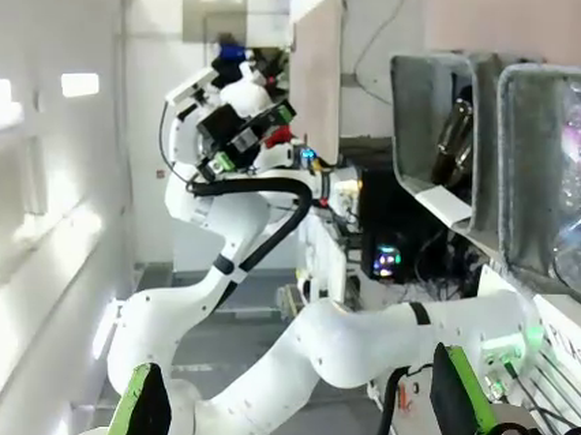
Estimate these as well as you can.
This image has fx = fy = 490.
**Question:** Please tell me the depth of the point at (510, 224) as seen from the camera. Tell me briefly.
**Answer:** Estimated at 491 mm.

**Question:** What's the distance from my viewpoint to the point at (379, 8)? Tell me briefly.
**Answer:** I'd say 2011 mm.

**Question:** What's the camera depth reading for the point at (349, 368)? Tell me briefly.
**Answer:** That's 708 mm.

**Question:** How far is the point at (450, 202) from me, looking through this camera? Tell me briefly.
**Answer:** 684 mm, roughly.

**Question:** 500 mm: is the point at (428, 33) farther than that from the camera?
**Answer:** yes

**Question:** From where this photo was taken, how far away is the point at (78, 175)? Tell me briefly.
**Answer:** I'd say 3843 mm.

